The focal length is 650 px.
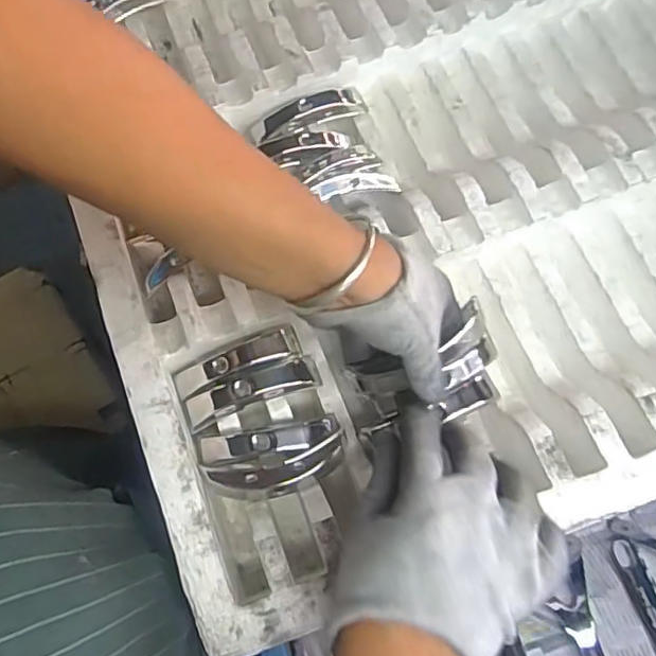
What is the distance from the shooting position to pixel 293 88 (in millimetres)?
480

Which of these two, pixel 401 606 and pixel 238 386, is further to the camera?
pixel 238 386

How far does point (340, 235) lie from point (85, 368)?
1.883 ft

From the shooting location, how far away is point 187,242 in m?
0.300

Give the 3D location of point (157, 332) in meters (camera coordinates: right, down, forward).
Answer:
(-0.114, 0.003, 0.419)

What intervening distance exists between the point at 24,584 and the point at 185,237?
0.160 meters

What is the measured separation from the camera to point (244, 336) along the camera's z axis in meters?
0.425

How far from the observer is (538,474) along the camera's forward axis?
39.7cm

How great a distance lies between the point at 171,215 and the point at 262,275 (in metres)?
0.054

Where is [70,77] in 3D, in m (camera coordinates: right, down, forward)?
(-0.100, -0.097, 0.237)

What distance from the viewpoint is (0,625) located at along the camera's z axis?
20.7 centimetres

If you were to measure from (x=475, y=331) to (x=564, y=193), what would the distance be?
0.381 ft

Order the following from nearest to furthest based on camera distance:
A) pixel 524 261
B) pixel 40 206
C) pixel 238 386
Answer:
pixel 238 386 → pixel 524 261 → pixel 40 206

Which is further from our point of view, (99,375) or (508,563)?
(99,375)

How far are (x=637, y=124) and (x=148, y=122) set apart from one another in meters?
0.363

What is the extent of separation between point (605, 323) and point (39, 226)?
4.101ft

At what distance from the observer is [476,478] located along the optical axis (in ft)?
1.077

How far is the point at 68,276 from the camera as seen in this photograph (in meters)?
1.333

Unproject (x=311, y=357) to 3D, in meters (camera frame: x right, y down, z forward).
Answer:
(-0.013, 0.020, 0.439)

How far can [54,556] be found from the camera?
254mm

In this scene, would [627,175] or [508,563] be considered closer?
[508,563]

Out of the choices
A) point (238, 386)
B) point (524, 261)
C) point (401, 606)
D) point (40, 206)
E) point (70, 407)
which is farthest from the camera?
point (40, 206)

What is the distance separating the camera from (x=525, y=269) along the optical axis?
47.4 cm
